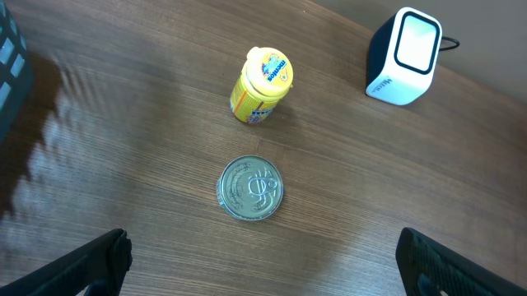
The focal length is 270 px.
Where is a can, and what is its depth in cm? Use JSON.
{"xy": [249, 188], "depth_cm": 30.6}
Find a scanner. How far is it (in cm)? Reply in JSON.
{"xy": [403, 56], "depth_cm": 39.6}
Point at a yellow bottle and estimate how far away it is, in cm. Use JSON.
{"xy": [261, 85], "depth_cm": 27.5}
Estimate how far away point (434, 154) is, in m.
0.454
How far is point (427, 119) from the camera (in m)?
0.473
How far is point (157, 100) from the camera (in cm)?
33.5
